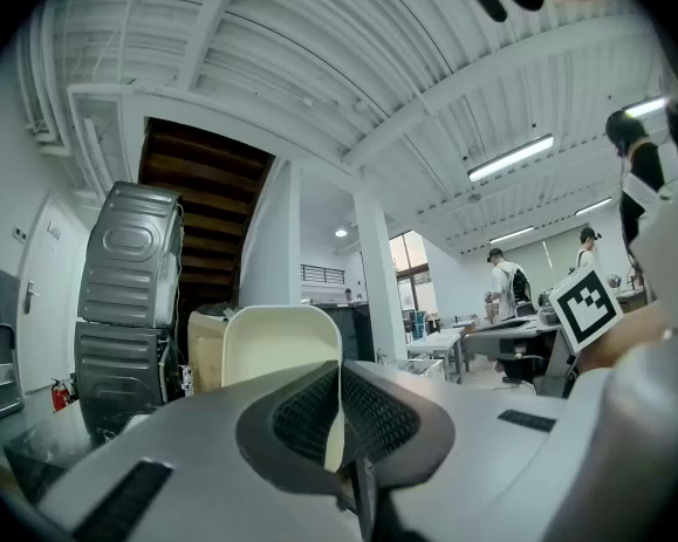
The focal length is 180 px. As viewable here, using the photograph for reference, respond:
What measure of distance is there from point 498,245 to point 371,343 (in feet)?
16.998

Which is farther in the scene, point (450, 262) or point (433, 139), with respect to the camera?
point (450, 262)

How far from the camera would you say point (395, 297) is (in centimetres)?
165.4

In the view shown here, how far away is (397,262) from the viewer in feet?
19.028

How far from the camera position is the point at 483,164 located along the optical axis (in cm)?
153.7

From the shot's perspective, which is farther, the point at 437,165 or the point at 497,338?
the point at 437,165

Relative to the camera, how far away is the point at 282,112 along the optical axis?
1262 millimetres

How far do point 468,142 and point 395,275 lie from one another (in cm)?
186.5

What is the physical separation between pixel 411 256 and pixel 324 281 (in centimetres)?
300.4

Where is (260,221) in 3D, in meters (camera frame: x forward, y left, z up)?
(2.094, 0.994, 0.627)

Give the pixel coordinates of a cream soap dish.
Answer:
[278, 343]

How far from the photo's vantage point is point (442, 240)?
13.033 feet

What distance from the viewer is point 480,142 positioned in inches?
59.40

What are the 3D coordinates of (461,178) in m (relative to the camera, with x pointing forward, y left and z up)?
(2.184, -1.850, 1.395)

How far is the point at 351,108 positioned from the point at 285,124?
0.629 m

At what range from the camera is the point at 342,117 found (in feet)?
4.581

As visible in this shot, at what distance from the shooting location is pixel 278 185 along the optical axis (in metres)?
1.760

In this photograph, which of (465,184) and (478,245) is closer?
(465,184)
